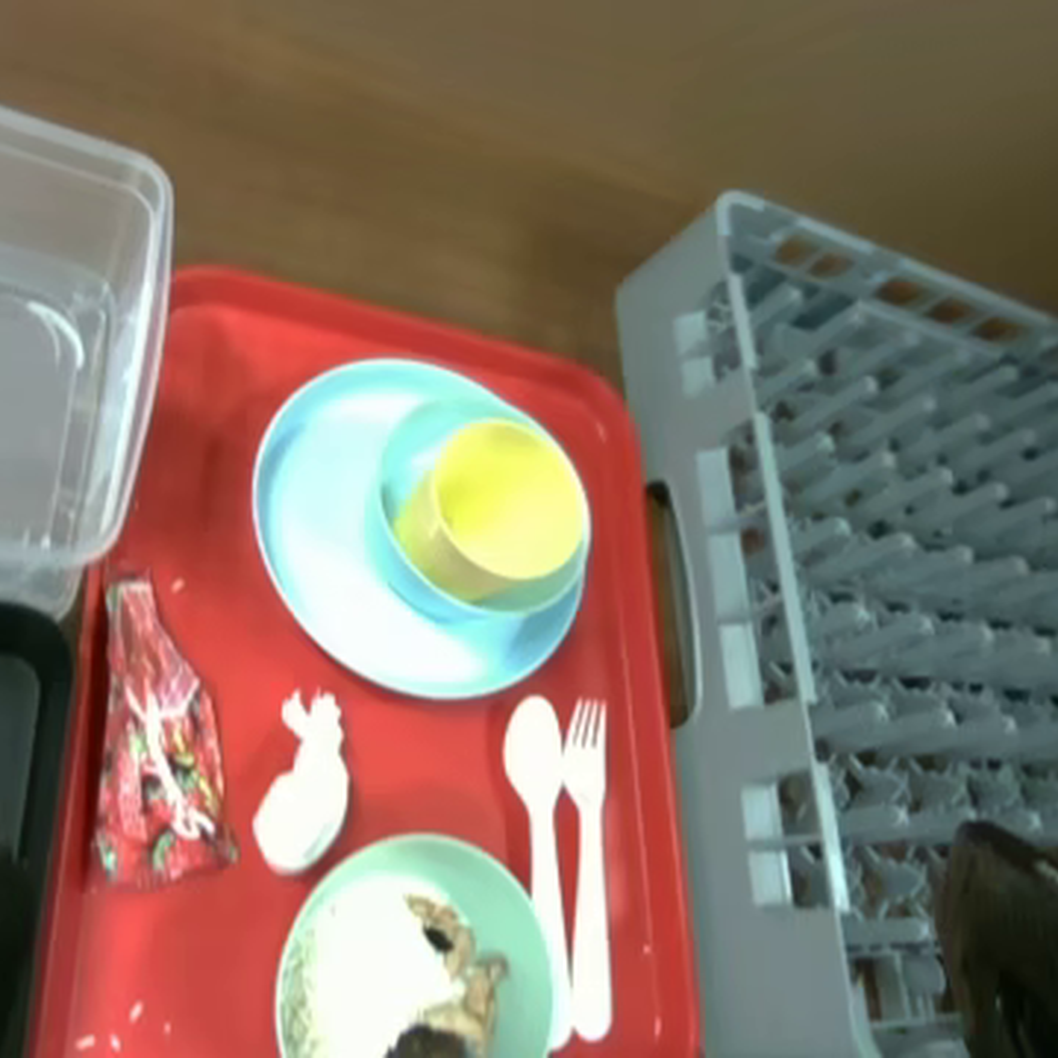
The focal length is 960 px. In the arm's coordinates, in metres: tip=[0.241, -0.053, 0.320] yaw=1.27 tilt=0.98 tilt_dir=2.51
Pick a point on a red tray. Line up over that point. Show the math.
Red tray: pixel (171, 950)
Where the gripper would land: (97, 952)
Gap right in the image ≈ 0.028 m
Gap up in the image ≈ 0.001 m
Image right, in the arm's axes = (cos(yaw), sin(yaw)) = (cos(1.27), sin(1.27)) = (0.296, 0.955)
Image up, in the arm's axes = (-sin(yaw), cos(yaw)) = (-0.955, 0.296)
Move = gap right · image right + gap up · image up = 0.028 · (0.296, 0.955) + 0.001 · (-0.955, 0.296) = (0.007, 0.027) m
Goal = tip + move = (0.241, -0.053) + (0.007, 0.027) = (0.248, -0.026) m
Distance to move = √(0.007² + 0.027²) = 0.028 m
Lined up to begin with (within 0.02 m)? 0.028 ≥ 0.02, so no
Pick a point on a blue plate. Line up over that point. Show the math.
Blue plate: pixel (418, 656)
Where the gripper would land: (97, 952)
Gap right in the image ≈ 0.126 m
Gap up in the image ≈ 0.137 m
Image right, in the arm's axes = (cos(yaw), sin(yaw)) = (cos(1.27), sin(1.27)) = (0.296, 0.955)
Image up, in the arm's axes = (-sin(yaw), cos(yaw)) = (-0.955, 0.296)
Move = gap right · image right + gap up · image up = 0.126 · (0.296, 0.955) + 0.137 · (-0.955, 0.296) = (-0.094, 0.161) m
Goal = tip + move = (0.241, -0.053) + (-0.094, 0.161) = (0.147, 0.108) m
Distance to move = √((-0.094)² + 0.161²) = 0.186 m
Lined up to begin with (within 0.02 m)? 0.186 ≥ 0.02, so no
